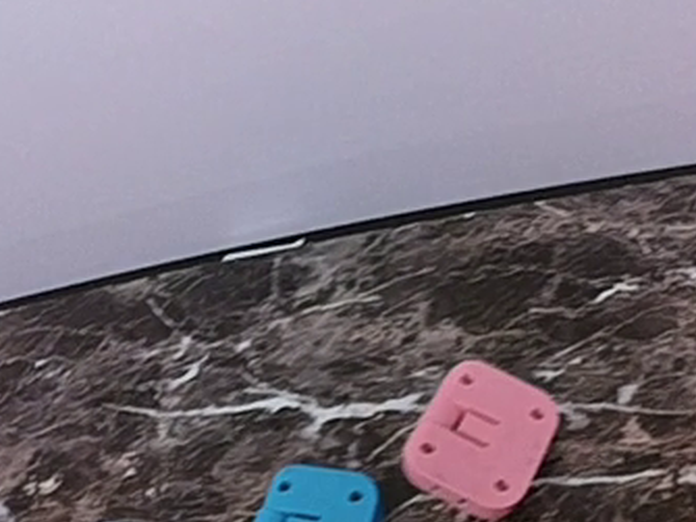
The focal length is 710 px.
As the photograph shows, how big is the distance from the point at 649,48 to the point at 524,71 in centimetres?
8.3

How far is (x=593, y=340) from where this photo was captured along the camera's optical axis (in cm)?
35.5

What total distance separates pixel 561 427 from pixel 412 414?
0.248ft

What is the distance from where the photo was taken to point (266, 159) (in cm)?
47.9

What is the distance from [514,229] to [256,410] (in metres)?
0.191

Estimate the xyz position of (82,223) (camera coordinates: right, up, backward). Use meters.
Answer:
(-0.201, 0.030, -0.515)

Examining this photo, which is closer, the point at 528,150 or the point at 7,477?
the point at 7,477

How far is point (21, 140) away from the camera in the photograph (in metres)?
0.468

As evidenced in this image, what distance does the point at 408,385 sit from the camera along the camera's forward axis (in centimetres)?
36.6

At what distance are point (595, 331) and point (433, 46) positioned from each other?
197mm

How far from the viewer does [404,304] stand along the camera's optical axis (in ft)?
1.353

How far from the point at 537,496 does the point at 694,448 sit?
0.077 meters

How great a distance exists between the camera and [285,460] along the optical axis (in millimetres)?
352

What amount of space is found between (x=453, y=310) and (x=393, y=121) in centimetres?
13.7

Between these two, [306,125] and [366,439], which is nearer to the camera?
[366,439]

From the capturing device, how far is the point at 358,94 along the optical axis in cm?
44.6

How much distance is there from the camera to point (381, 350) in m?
0.389

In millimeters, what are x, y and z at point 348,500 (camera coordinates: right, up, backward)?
(-1, -106, -306)

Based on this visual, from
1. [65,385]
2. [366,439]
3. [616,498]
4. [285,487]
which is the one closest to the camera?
[616,498]

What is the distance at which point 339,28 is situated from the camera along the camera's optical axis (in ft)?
1.365

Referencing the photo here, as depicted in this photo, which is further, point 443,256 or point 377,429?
point 443,256

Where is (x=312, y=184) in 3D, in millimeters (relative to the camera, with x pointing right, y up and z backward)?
(-25, 53, -491)

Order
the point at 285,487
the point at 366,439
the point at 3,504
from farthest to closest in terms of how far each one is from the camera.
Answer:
the point at 3,504 > the point at 366,439 > the point at 285,487
